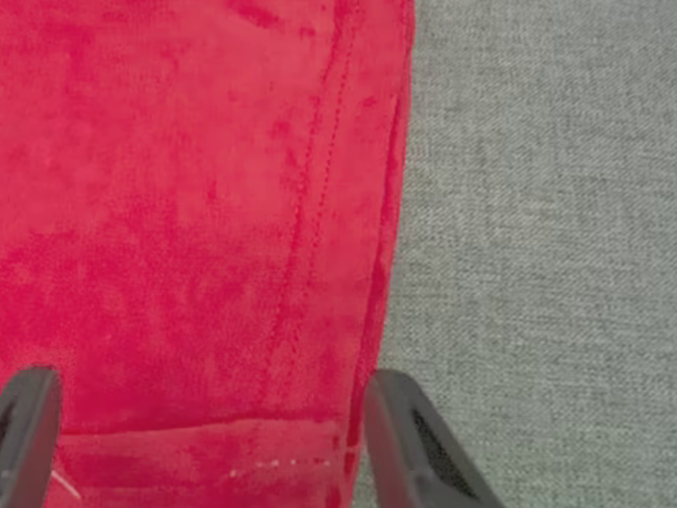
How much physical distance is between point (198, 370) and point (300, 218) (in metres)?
0.039

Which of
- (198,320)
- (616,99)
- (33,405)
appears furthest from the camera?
(616,99)

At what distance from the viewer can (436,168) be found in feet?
0.575

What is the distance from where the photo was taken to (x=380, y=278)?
0.513 feet

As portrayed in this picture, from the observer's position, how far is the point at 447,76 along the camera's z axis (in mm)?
189

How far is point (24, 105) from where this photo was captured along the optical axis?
172mm

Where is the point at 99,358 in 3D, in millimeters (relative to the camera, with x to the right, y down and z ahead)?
(-46, 20, 143)

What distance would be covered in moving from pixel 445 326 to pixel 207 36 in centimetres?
8.9

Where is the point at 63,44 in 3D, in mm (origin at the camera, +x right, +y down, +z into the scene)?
(-66, -51, 182)

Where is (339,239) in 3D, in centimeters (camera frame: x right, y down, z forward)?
(0.0, -0.3, 16.0)

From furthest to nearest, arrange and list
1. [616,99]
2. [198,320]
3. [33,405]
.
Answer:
[616,99], [198,320], [33,405]

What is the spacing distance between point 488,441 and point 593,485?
0.019m

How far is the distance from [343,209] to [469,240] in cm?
2.7

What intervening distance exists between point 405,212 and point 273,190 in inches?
1.11

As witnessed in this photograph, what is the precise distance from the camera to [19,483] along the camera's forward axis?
80 mm

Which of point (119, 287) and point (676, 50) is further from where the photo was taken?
point (676, 50)

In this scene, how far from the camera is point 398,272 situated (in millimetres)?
162

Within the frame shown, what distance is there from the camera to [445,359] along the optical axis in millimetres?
153

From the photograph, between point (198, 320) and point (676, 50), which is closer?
point (198, 320)

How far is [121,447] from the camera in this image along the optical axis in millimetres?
135

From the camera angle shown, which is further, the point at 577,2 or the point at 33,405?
the point at 577,2

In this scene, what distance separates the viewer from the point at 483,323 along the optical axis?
15.8 centimetres

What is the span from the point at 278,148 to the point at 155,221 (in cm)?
3.2
